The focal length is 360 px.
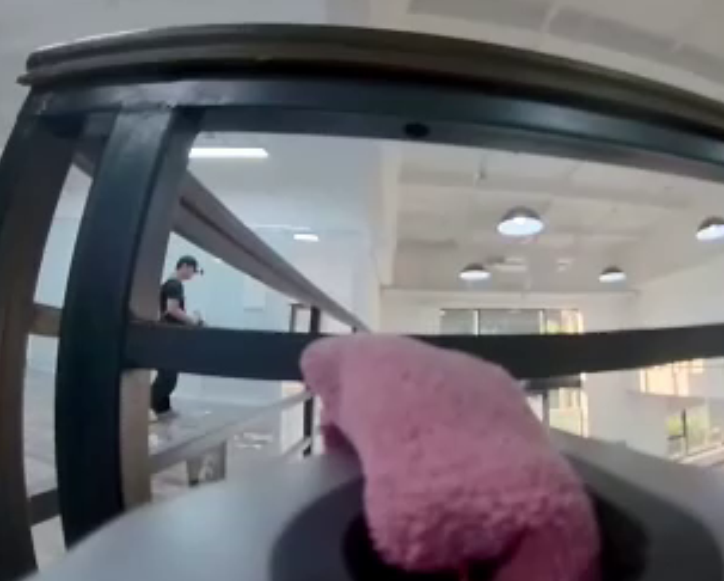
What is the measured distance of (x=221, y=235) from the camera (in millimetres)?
665

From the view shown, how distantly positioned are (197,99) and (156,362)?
0.199 meters

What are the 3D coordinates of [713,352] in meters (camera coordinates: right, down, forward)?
(0.288, 0.064, 0.210)

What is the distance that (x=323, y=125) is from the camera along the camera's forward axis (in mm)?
278

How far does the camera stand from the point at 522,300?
660.1 centimetres

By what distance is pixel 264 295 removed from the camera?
459.4 centimetres

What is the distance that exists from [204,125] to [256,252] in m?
0.537

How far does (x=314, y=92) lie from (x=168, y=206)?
0.467ft

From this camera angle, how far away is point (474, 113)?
256 mm

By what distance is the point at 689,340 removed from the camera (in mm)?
214

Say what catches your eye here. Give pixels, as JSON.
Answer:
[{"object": "pink cloth", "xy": [438, 467]}]

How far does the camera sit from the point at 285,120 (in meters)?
0.279

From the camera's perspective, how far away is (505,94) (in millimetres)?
253

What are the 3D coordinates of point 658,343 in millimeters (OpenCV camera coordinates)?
(226, 49, 218)
